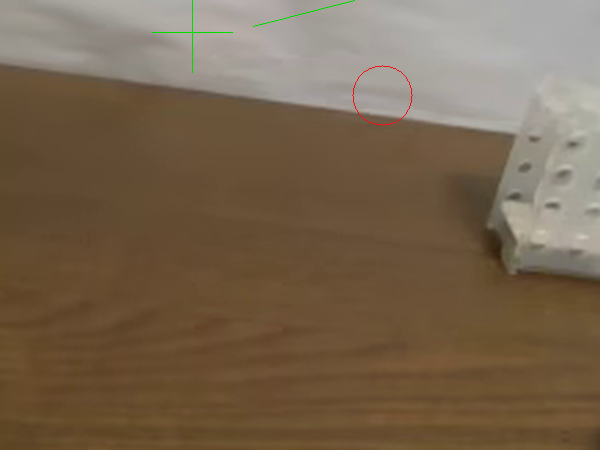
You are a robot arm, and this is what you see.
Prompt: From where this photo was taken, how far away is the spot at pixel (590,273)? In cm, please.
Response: Roughly 49.6 cm from the viewpoint.

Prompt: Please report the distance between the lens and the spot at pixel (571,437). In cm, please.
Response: I'd say 39.5 cm.

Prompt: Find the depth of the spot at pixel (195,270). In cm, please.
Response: 44.5 cm from the camera.

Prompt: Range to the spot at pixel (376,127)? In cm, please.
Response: The depth is 63.5 cm.

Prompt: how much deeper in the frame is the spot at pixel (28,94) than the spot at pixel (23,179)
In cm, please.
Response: I'd say 9.3 cm.

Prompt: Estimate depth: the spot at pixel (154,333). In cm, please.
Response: Around 39.6 cm.

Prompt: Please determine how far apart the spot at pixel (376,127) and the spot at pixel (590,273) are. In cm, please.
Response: Estimated: 19.5 cm.

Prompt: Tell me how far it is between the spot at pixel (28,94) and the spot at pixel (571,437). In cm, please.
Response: Looks like 39.2 cm.

